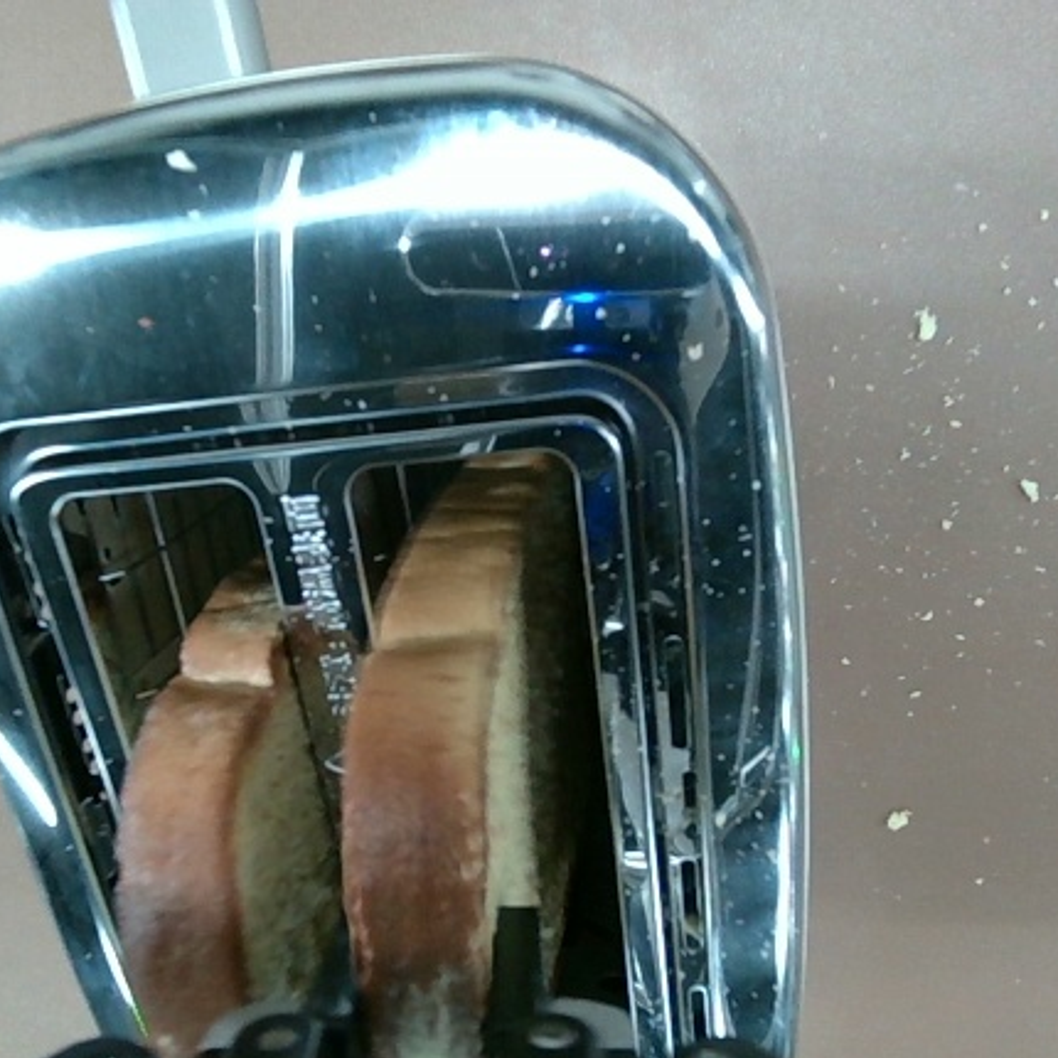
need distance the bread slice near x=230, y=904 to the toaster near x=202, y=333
8.3cm
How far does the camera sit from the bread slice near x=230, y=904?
13.6cm
